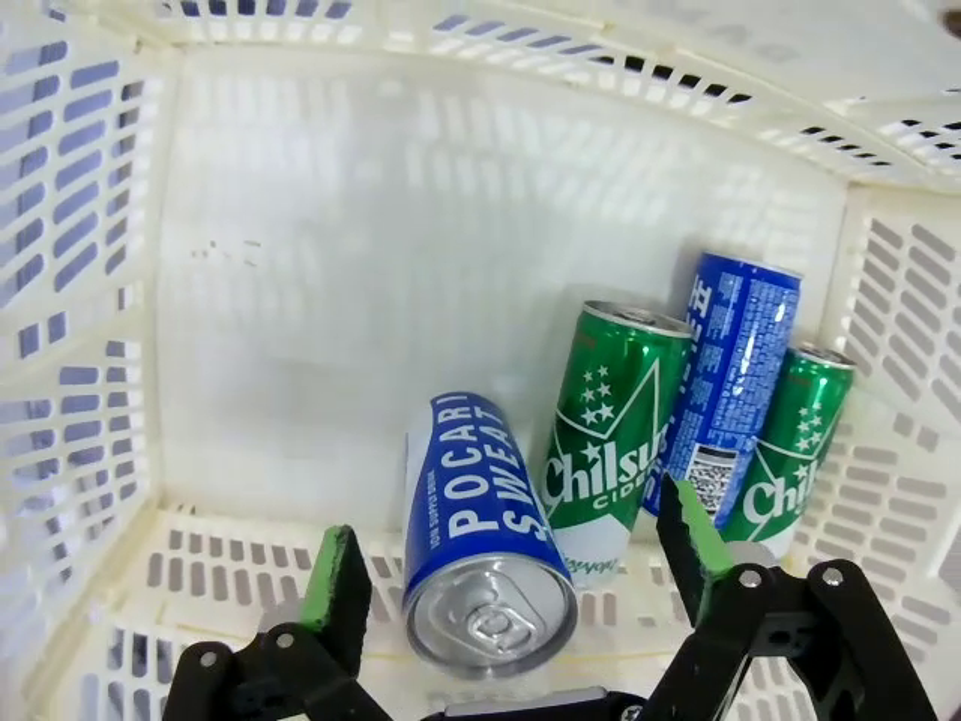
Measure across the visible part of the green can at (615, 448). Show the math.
Actual size ≈ 4.6 cm
Edge pixels: (553, 432), (653, 458)
Size in the image = √((653 − 553)² + (458 − 432)²) = 103 px
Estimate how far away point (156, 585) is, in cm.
20.3
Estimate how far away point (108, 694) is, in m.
0.14
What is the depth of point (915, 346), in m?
0.20
